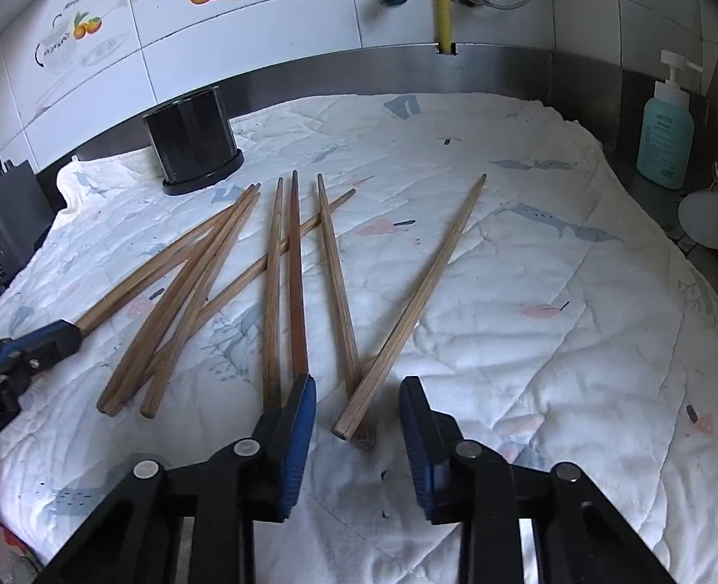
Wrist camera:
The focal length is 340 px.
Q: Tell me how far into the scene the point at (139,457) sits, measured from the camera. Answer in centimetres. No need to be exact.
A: 11 cm
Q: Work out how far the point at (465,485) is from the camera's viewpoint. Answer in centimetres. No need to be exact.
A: 7 cm
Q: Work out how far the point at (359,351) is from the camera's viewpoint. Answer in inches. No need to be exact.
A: 5 in
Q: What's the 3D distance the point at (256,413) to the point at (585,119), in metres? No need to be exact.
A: 0.49 m
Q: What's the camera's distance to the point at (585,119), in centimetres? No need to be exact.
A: 33 cm
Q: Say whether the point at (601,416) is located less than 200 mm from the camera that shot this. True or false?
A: True
